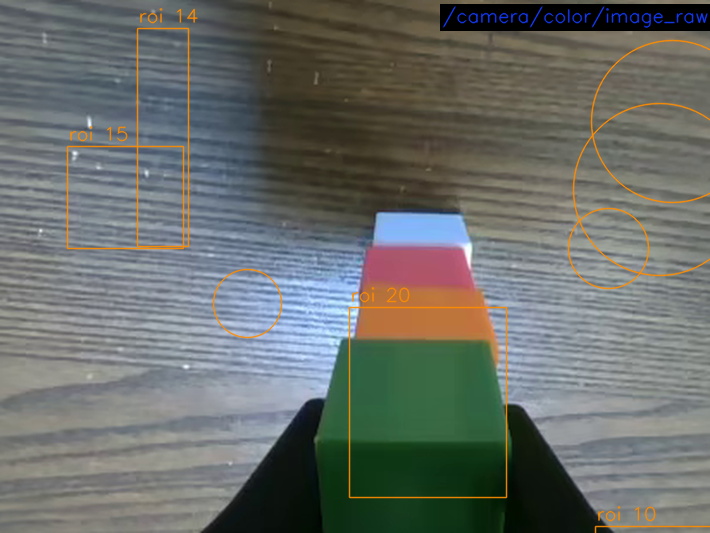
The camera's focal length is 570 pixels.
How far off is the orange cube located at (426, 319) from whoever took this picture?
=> Its depth is about 108 millimeters.
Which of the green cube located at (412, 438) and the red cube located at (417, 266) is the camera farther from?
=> The red cube is the farther one.
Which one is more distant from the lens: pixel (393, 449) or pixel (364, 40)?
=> It would be pixel (364, 40).
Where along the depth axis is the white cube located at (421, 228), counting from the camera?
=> Maybe 157 millimeters.
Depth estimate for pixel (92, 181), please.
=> Roughly 173 millimeters from the viewpoint.
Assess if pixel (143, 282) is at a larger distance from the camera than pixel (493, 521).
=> yes
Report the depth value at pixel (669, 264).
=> It's about 169 millimeters away.
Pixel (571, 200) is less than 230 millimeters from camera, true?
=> yes
